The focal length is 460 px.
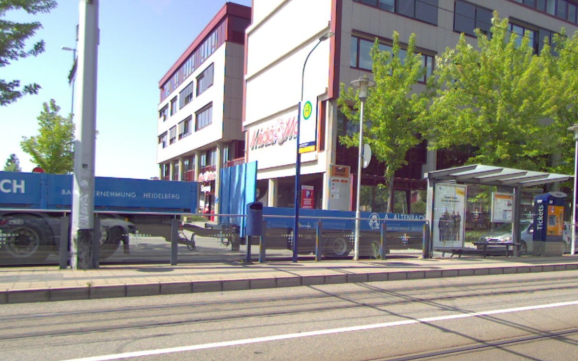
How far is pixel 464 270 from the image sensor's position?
1024 cm

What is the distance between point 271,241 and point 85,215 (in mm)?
4931

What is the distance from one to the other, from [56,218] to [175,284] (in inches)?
123

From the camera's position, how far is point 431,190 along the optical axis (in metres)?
13.0

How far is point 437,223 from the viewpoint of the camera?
42.9 feet

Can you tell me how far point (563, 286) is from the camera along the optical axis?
28.4 feet

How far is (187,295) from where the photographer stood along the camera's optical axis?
6.91 metres

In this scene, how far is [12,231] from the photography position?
831 cm

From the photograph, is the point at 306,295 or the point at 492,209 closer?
the point at 306,295

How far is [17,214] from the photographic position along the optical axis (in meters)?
8.43

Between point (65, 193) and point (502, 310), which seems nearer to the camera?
point (502, 310)

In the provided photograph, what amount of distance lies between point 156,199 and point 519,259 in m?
9.06

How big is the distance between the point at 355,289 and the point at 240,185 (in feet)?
17.8

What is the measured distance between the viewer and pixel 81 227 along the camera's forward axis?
8.60 meters

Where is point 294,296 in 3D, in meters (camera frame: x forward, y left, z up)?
(7.13, -0.09, -1.73)

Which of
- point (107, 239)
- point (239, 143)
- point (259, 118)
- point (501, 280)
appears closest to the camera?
point (501, 280)

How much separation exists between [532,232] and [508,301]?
29.9ft

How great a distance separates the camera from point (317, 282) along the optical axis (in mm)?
8293

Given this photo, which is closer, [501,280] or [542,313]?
[542,313]

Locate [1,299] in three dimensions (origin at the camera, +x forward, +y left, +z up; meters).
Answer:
(6.20, 3.82, -1.53)

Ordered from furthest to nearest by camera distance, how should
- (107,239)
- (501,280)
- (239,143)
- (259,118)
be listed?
(239,143)
(259,118)
(107,239)
(501,280)

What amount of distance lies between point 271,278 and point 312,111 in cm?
392

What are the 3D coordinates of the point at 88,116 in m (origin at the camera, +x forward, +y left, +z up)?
(8.79, 3.67, 1.12)
